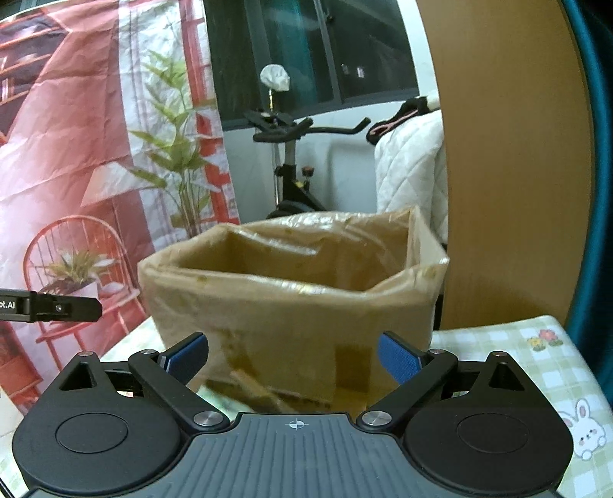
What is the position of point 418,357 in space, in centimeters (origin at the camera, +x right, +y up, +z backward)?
(4.4, -3.1, -9.2)

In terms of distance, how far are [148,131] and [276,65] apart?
3.508 feet

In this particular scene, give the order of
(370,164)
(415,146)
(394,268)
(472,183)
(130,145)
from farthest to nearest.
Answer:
(370,164), (130,145), (415,146), (472,183), (394,268)

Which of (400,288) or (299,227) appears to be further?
(299,227)

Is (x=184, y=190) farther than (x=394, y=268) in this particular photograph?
Yes

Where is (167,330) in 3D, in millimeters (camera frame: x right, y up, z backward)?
(-152, -73, -312)

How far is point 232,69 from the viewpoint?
1492 mm

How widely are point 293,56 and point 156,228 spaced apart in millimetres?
1378

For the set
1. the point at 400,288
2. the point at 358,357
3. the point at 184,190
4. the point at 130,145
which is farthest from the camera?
the point at 184,190

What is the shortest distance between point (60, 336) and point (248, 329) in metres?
1.002

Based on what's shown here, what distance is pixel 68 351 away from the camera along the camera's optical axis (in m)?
0.805

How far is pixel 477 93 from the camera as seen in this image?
39.1 centimetres

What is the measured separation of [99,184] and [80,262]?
283 millimetres

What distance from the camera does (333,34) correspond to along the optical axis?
123.9 centimetres

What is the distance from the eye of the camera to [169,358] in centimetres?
9.3

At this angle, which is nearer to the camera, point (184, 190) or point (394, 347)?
point (394, 347)

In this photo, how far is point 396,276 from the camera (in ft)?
0.640

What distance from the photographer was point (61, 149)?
67.4 cm

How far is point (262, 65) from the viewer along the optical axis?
5.116 ft

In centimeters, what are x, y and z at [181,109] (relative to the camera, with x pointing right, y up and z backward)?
(-45.5, 63.5, -95.3)

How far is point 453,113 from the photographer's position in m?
0.444

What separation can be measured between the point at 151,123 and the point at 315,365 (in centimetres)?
106.9

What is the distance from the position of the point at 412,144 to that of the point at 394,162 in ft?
0.273
